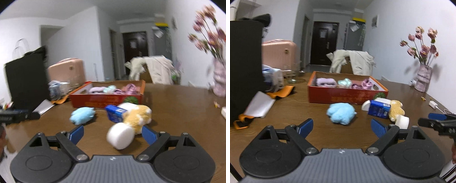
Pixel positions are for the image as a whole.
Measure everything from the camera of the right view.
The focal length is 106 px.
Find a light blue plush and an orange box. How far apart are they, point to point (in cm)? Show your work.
Light blue plush: at (340, 113), depth ≈ 31.1 cm
Orange box: at (347, 96), depth ≈ 40.3 cm
Difference in the image plane ≈ 5.3 cm
Depth difference = 40.3 − 31.1 = 9.2 cm
Straight-line distance = √(difference in the image plane² + depth difference²) = √(5.3² + 9.2²) = 10.6 cm
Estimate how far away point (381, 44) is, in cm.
174.0
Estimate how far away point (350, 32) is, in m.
2.780
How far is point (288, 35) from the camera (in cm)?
222.7
